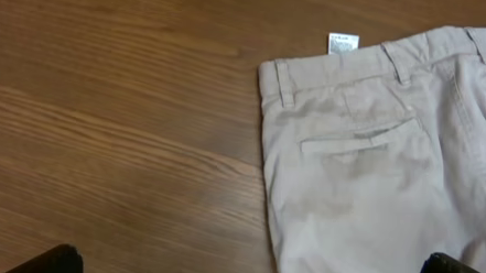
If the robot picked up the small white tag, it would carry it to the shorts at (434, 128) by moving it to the right in the frame.
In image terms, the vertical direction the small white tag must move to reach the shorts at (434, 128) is down.
